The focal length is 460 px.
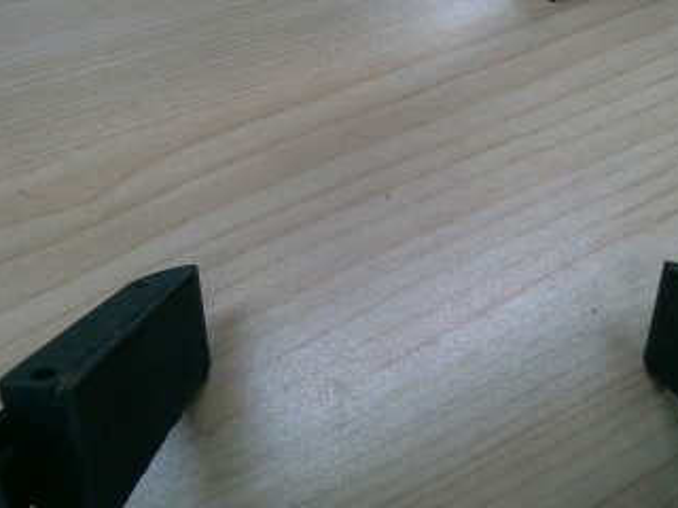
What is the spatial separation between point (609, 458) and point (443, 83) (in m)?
0.136

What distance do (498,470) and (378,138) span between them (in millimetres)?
112

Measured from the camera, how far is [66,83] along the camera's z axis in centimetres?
18.8

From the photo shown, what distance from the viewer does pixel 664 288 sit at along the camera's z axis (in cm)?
8.9

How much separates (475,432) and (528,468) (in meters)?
0.015

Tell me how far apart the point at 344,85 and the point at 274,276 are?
3.22 inches

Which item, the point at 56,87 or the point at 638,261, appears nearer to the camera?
the point at 638,261

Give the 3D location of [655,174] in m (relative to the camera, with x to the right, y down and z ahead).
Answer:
(0.108, -0.027, 0.148)

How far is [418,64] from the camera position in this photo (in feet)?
0.588

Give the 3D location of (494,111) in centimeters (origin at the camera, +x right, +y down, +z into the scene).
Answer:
(5.8, -5.3, 16.6)

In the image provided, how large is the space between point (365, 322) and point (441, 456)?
0.041 metres

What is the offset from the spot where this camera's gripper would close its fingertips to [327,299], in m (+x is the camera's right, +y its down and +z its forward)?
(-0.022, 0.006, 0.026)

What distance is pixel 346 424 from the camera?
0.399 feet

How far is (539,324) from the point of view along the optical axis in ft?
0.423

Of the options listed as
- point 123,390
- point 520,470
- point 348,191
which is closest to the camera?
point 123,390

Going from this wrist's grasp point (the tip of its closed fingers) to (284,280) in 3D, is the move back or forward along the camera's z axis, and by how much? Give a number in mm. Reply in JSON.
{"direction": "forward", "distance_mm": 29}

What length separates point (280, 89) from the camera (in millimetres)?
178

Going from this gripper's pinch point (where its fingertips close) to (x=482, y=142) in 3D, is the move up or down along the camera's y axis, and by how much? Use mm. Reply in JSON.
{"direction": "up", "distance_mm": 47}

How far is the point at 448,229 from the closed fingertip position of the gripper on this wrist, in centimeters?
4.0

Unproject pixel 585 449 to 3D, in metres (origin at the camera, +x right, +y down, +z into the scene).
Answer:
(0.064, 0.051, 0.113)

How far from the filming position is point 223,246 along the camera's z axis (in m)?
0.149

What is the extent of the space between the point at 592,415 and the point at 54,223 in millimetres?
174

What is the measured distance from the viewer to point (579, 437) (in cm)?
11.4

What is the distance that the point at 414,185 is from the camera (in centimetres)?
15.4

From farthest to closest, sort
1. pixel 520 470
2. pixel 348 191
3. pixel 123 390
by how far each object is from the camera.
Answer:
pixel 348 191 → pixel 520 470 → pixel 123 390

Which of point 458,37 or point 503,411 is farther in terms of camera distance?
point 458,37

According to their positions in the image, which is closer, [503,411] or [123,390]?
[123,390]
